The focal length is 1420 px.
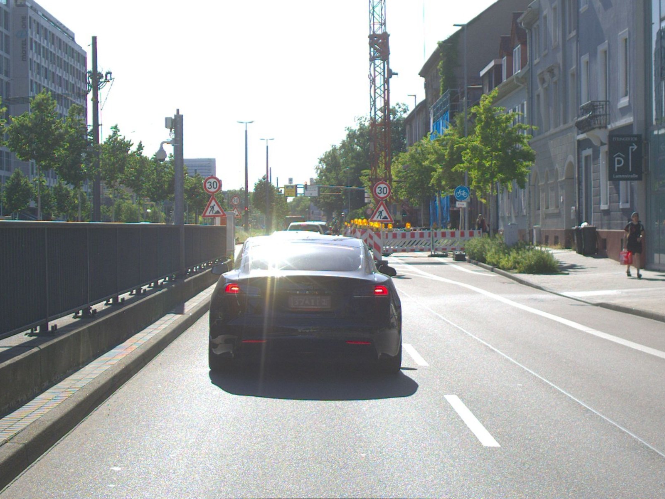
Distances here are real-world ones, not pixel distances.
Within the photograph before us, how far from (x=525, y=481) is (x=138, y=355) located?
6853 millimetres

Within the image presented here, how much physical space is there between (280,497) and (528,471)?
6.02 ft

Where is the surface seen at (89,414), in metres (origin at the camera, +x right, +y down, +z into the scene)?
(-1.83, 1.24, 10.71)

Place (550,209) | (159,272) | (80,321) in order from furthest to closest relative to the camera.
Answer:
(550,209), (159,272), (80,321)

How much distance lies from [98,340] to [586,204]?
160 ft

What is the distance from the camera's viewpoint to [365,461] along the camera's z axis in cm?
942

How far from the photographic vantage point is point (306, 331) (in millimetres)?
13465

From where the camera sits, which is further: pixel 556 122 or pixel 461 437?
pixel 556 122

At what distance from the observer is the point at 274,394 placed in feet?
42.3

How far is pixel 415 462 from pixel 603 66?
154ft

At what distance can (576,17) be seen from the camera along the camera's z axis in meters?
61.0

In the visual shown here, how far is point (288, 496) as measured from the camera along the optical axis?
8081mm

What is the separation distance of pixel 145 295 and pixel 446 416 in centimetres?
908

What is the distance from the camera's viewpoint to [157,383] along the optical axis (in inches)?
533

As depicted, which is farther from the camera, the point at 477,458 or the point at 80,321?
the point at 80,321

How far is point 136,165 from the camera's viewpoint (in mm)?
69493

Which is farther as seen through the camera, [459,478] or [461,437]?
[461,437]

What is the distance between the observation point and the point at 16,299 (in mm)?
11036

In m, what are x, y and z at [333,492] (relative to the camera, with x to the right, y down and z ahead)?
(0.01, 1.40, 8.28)

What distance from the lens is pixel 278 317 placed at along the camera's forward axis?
1354 centimetres

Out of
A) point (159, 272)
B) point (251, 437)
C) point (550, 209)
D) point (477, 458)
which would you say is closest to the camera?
point (477, 458)

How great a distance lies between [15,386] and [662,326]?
52.9 ft

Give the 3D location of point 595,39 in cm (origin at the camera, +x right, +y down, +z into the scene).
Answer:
(1041, -825, 5639)
